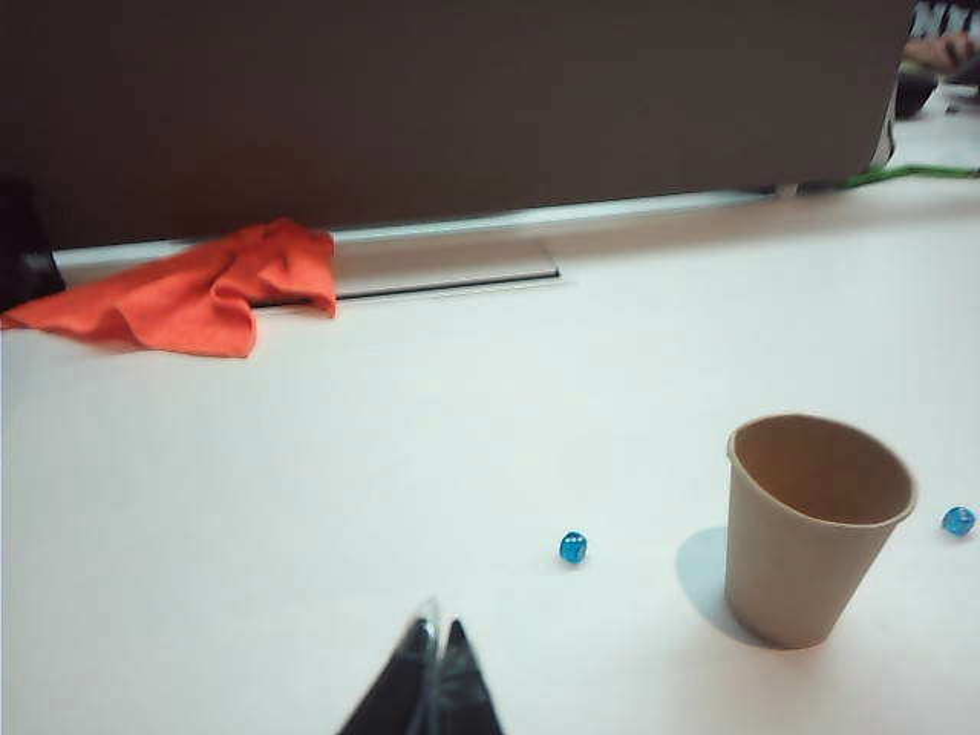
The distance between the camera and the paper cup comes out to two hundred seventy-eight millimetres.
The longest visible dimension of the paper cup is one hundred eight millimetres.
